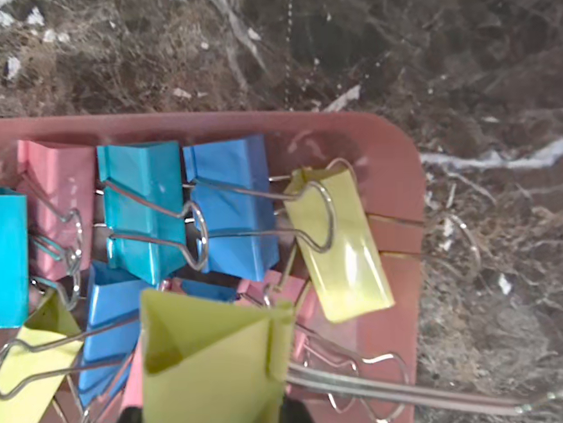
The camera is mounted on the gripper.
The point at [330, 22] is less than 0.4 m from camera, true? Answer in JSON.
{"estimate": true}

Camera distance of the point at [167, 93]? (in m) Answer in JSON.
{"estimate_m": 0.177}

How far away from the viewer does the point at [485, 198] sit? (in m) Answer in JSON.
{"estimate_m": 0.200}

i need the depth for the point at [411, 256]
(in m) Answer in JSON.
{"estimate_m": 0.201}

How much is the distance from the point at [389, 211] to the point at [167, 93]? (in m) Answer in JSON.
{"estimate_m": 0.107}

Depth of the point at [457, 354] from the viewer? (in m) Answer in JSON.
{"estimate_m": 0.212}

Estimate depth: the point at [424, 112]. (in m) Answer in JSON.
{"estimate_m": 0.190}

